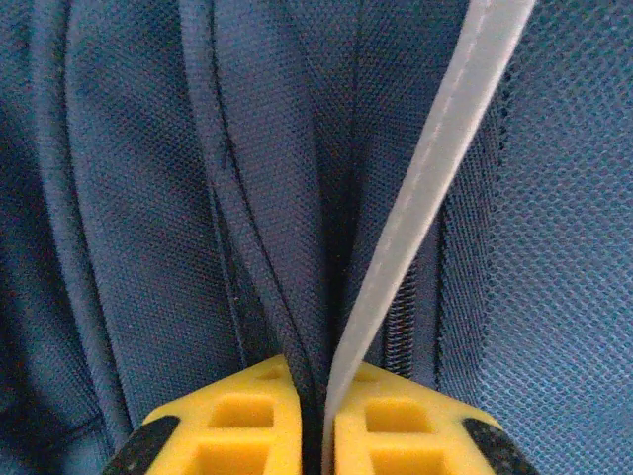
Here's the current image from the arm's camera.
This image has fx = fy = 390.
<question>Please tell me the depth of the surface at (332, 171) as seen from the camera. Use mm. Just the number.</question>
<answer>86</answer>
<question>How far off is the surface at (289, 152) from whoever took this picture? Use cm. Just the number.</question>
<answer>7.2</answer>
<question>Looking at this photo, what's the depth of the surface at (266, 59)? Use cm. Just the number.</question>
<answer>7.0</answer>
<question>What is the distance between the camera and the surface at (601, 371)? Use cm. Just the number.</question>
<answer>8.8</answer>
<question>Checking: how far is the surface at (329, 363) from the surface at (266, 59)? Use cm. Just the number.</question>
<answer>5.9</answer>
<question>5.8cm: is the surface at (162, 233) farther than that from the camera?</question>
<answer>yes</answer>
